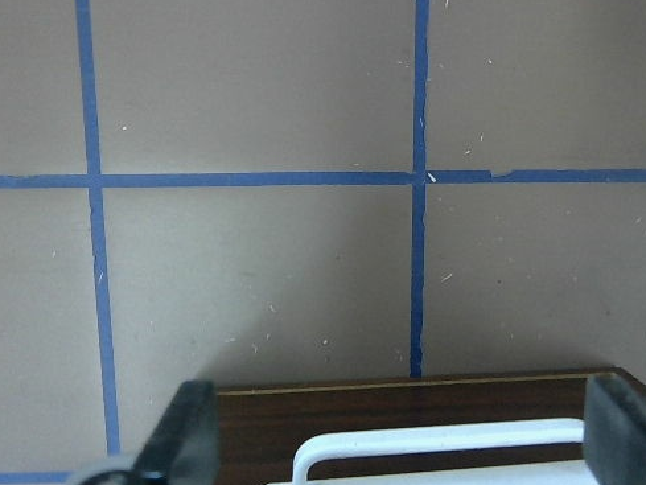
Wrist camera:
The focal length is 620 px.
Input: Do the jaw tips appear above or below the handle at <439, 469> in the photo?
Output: The jaw tips appear above the handle at <439, 469> in the photo.
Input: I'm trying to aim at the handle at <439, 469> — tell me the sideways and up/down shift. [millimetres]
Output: Move 33 mm right and 142 mm down to align with the handle at <439, 469>.
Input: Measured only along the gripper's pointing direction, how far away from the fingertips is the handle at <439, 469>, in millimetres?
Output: 184 mm.
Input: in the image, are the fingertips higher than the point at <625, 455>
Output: Yes.
